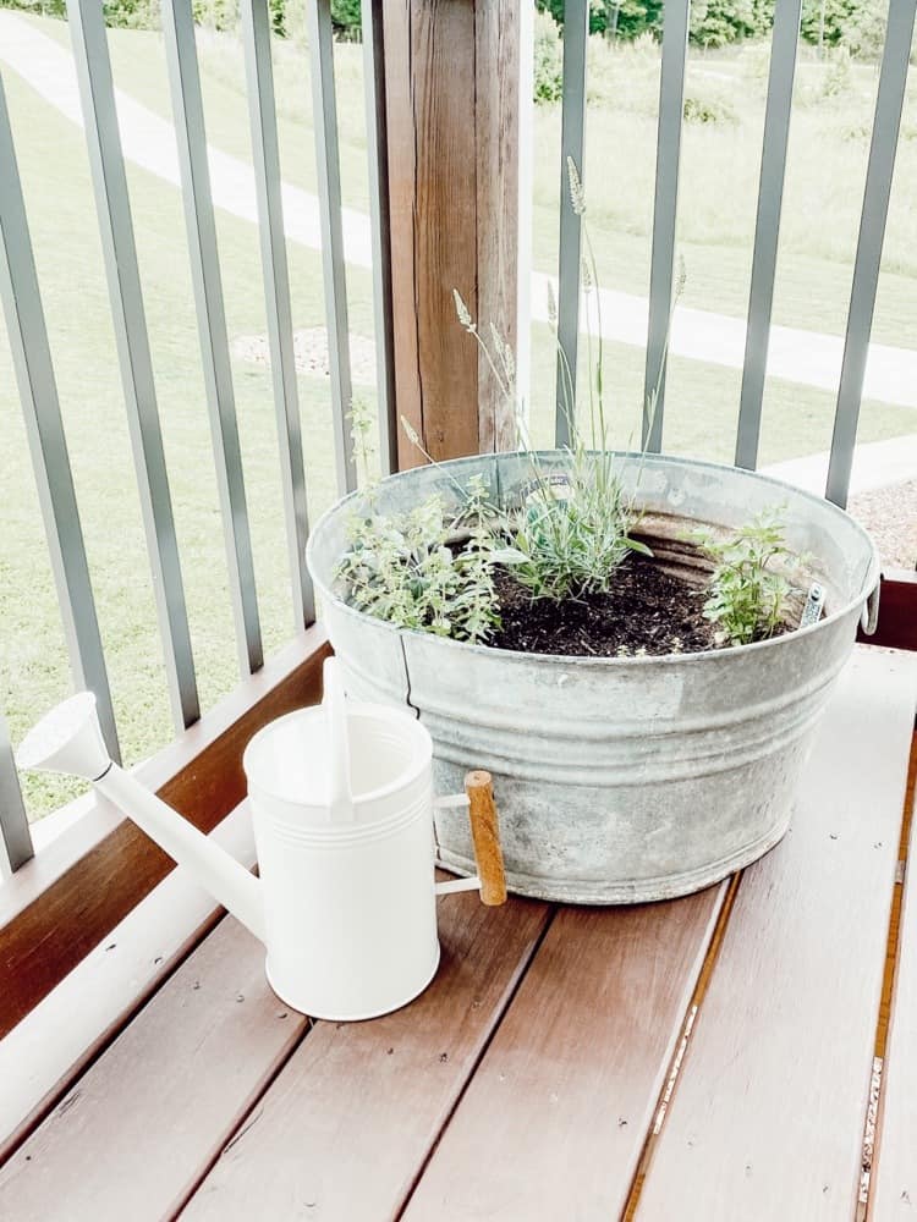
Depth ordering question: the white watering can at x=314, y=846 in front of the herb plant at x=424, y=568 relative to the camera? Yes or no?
Yes.
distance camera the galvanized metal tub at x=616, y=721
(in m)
1.341 m.
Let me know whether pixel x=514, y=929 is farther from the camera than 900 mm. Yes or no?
Yes.
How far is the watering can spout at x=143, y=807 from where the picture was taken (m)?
1.332 m.
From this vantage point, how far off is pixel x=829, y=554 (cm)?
157.5 cm.
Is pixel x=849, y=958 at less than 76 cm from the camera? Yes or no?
No.
